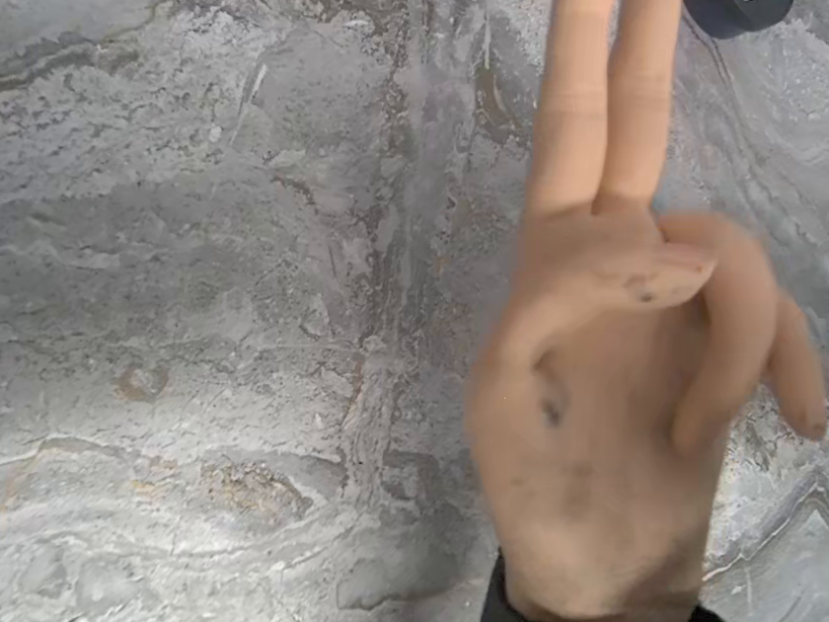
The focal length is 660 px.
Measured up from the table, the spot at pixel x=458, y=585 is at 0.0 cm.
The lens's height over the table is 20.3 cm.
